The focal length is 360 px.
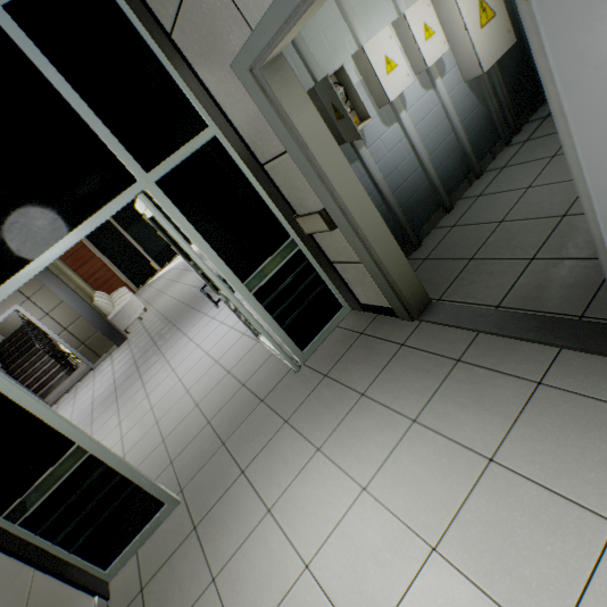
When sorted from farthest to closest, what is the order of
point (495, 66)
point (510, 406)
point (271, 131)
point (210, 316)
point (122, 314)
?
point (122, 314)
point (210, 316)
point (495, 66)
point (271, 131)
point (510, 406)

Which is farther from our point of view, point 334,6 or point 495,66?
point 495,66

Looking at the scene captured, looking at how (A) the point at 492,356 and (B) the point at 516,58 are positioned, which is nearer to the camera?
(A) the point at 492,356

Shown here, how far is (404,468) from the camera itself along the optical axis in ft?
6.71

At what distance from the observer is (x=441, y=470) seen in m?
1.92

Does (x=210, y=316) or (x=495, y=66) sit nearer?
(x=495, y=66)

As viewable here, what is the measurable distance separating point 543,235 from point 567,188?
63 cm

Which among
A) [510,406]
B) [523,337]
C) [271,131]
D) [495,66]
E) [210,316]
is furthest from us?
[210,316]

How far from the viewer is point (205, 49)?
227 cm

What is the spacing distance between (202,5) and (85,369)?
9434mm

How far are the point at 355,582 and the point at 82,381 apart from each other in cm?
871

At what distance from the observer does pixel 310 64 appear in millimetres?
2972

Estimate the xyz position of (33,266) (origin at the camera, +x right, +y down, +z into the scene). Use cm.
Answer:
(-176, -24, 234)

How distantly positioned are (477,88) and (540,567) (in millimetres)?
4390

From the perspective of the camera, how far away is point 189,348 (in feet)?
18.8

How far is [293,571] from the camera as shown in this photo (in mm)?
1980

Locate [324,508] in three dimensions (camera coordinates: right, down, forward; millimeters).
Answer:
(121, 1215, 2154)

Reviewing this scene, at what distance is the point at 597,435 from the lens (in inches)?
63.8

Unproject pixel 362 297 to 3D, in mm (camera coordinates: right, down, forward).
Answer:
(532, -57, 3342)

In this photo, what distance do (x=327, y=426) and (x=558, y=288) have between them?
1.78 m

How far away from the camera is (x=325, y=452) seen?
2.47 metres

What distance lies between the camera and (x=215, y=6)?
1944 millimetres

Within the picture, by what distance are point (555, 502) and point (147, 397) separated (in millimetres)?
4995
